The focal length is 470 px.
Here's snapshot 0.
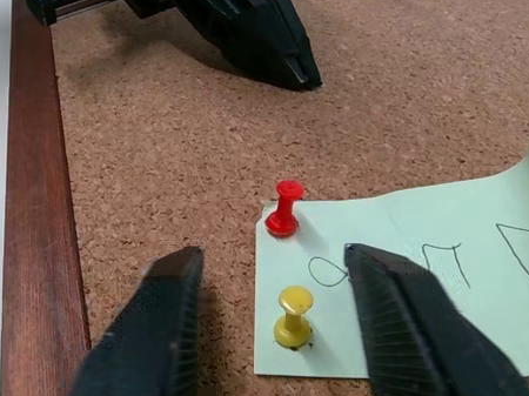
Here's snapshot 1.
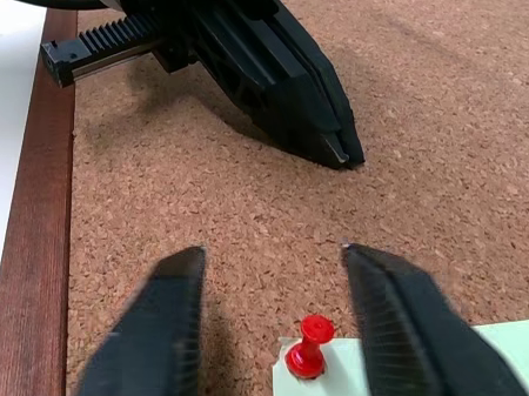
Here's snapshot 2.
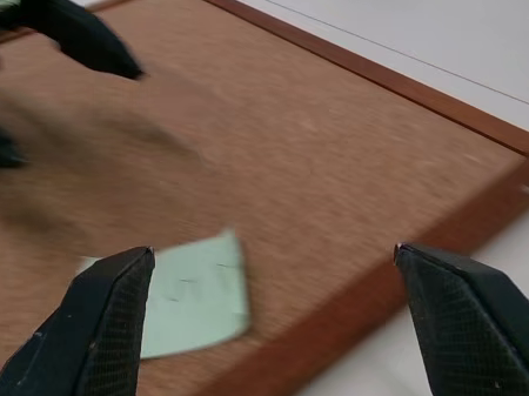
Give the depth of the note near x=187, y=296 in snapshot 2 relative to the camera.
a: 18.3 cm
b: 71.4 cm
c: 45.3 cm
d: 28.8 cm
a
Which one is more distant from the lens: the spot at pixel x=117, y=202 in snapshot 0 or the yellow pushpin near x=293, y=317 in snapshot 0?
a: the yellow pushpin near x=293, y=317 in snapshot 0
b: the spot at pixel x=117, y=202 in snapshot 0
b
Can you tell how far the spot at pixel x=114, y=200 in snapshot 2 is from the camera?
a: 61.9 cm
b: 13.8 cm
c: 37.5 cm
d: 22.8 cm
d
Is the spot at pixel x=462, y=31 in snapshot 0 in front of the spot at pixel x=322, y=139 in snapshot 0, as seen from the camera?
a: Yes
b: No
b
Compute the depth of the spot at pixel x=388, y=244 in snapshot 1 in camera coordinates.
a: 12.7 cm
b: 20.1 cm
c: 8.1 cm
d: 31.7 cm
a
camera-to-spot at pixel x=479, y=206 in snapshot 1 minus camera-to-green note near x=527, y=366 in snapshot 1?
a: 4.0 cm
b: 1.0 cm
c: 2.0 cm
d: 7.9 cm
a
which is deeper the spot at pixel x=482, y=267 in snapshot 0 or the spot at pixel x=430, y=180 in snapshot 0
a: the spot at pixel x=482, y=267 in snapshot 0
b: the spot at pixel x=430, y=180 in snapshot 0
b
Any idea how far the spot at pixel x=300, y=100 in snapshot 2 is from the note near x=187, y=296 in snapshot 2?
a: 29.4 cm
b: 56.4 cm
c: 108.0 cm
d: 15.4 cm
d
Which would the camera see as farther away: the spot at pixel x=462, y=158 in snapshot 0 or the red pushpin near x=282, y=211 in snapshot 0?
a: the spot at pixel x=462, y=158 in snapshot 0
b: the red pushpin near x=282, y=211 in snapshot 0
a
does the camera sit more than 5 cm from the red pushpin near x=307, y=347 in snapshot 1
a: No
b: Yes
b
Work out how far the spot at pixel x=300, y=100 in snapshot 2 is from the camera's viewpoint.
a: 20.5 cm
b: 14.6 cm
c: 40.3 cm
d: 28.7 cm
d
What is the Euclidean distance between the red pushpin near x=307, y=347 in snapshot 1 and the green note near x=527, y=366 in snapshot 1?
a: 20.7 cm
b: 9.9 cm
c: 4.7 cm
c
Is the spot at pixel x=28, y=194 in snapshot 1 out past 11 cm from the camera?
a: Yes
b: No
a
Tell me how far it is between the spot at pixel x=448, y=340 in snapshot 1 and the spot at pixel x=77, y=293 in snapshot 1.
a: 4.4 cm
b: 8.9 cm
b
